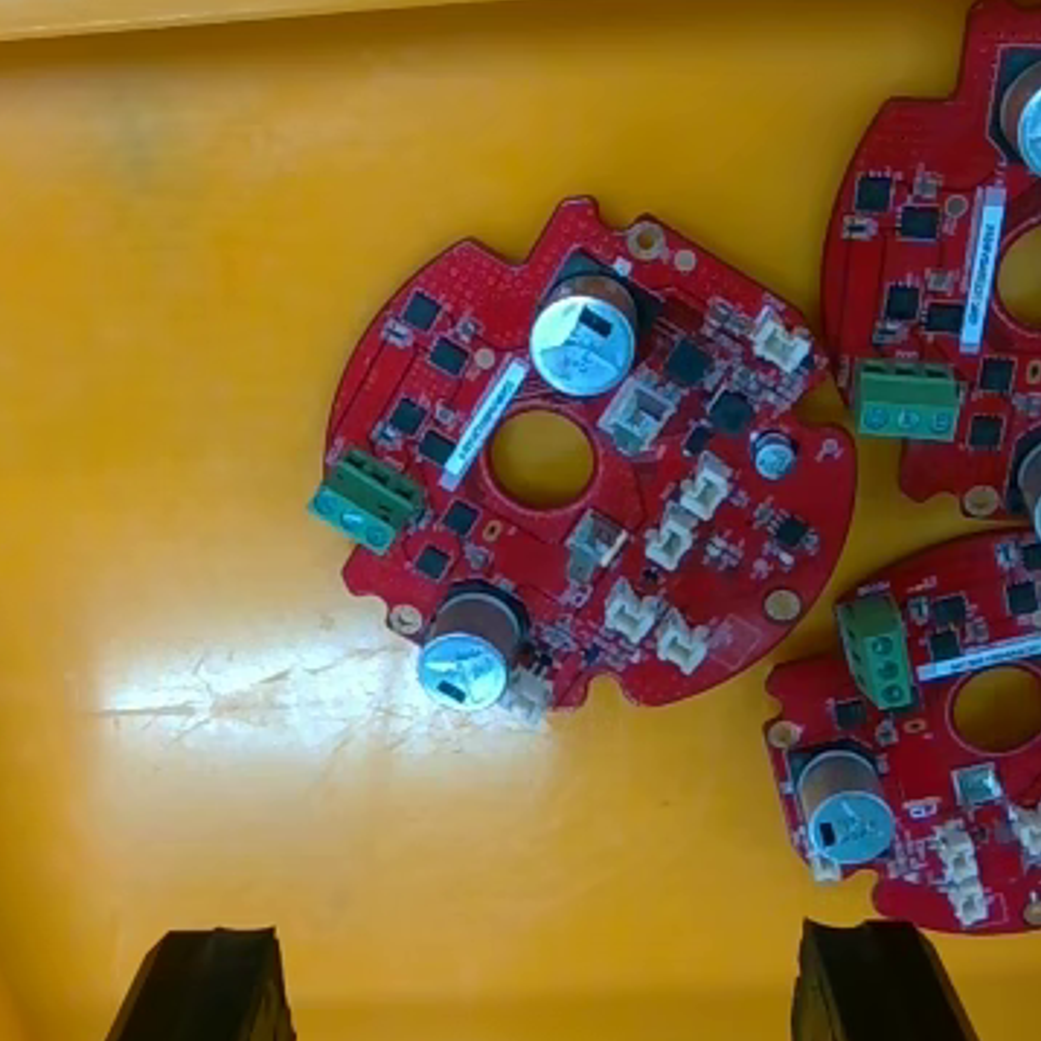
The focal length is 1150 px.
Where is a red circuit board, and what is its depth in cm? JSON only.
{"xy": [763, 556], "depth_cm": 20.2}
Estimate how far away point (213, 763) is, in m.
0.242
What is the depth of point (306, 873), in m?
0.256
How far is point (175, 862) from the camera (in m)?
0.255
